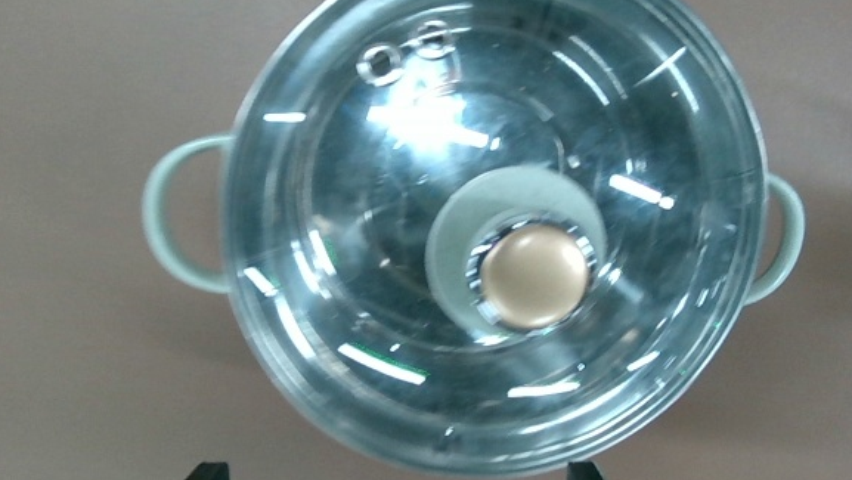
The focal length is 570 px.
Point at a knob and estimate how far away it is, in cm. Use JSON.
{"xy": [535, 276], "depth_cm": 19.7}
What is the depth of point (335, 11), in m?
0.23
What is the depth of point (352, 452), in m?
0.43
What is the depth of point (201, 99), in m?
0.35
